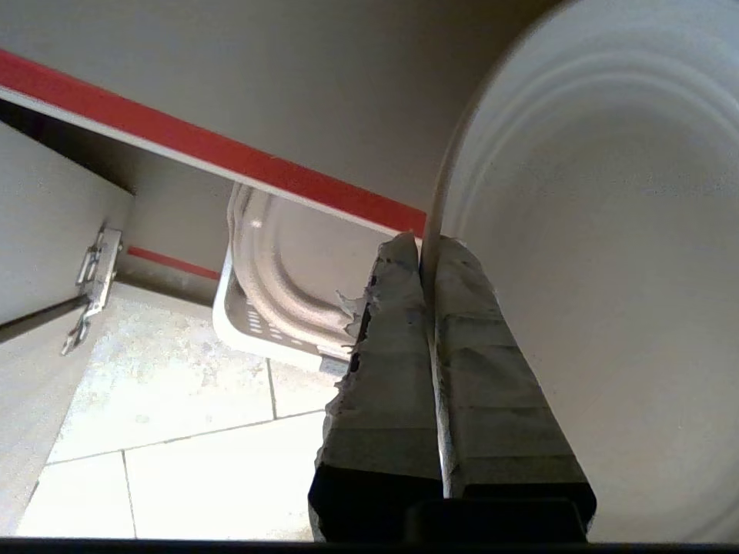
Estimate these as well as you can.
(1) does the camera sit more than 80 millimeters from pixel x=631, y=71
Solution: yes
(2) Which is nearer in depth, pixel x=44, y=328 or the plate at pixel x=650, y=262?
Solution: plate at pixel x=650, y=262
(3) How far away from the viewer does pixel x=682, y=89 sit in mm? A rough figure will do. Digits only.
Solution: 170
(4) What's the spatial distance between the plate at pixel x=650, y=262 and pixel x=132, y=343 in mm? A rough figure will do. Digits only.
Solution: 564
